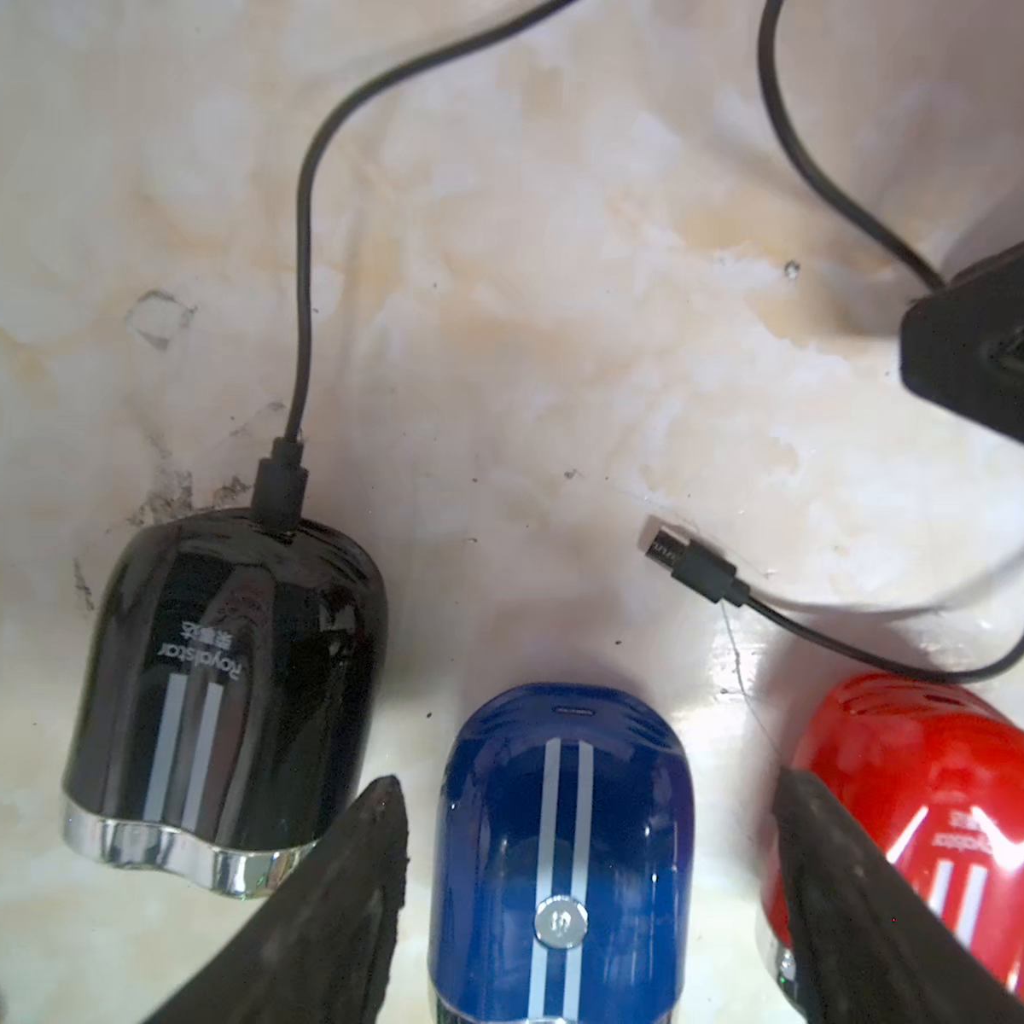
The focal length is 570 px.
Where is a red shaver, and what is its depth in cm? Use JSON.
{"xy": [928, 800], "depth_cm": 11.1}
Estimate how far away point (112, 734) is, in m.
0.107
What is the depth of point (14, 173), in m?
0.126
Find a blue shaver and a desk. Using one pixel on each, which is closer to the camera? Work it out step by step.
Blue shaver: at (562, 824), depth ~ 10.9 cm
Desk: at (554, 310), depth ~ 13.0 cm
Depths: 10.9 < 13.0
Closer: blue shaver
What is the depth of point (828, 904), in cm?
7.7
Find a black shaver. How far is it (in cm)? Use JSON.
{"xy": [229, 672], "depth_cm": 10.6}
